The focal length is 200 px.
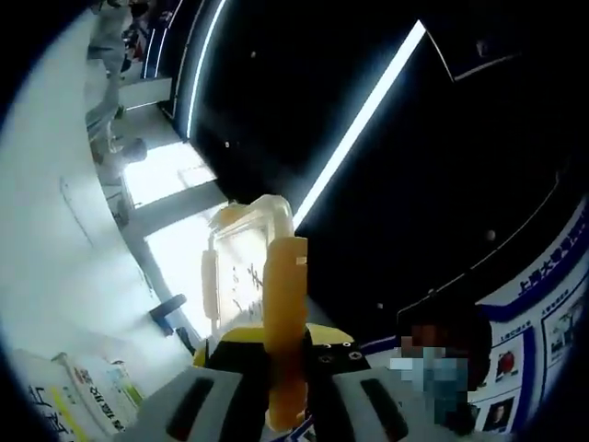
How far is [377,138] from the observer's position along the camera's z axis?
1729mm

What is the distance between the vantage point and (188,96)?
11.480 feet

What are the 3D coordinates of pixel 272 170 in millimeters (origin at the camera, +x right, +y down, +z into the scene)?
(-302, -989, 2941)

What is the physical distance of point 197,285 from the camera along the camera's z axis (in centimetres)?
241.4

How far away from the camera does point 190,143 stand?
158.78 inches

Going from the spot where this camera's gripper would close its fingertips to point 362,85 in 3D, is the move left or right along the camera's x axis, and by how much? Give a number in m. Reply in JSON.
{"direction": "right", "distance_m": 0.723}

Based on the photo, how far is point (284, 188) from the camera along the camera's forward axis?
9.644ft

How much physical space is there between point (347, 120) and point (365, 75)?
0.588 metres

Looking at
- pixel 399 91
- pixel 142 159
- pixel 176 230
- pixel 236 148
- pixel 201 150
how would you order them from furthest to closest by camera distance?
pixel 201 150, pixel 236 148, pixel 176 230, pixel 142 159, pixel 399 91

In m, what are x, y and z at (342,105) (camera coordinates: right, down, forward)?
(0.554, -1.409, 1.756)

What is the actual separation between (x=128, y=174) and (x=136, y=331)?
407.4 cm

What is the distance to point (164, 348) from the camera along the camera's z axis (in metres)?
0.565

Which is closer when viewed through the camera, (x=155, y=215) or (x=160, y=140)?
(x=155, y=215)

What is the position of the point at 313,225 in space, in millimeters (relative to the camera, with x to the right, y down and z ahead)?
(308, -131, 2845)

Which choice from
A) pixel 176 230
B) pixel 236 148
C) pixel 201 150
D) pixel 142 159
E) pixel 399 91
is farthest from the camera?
pixel 201 150

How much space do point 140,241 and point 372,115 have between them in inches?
131.42

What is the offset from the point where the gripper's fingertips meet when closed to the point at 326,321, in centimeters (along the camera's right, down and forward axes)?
(51.5, 126.8, 258.9)

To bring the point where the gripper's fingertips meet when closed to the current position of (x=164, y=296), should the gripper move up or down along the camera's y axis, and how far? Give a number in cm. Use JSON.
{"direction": "down", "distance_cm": 77.2}

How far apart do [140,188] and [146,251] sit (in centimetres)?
141.0

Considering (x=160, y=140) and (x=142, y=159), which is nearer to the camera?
(x=142, y=159)

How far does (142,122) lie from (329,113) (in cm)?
521.5

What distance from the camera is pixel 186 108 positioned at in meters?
3.760

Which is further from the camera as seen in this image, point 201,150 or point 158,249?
point 201,150

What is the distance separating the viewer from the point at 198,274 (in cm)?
251.2

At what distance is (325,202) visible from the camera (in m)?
2.543

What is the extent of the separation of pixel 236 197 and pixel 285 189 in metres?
1.159

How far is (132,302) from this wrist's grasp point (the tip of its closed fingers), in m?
0.754
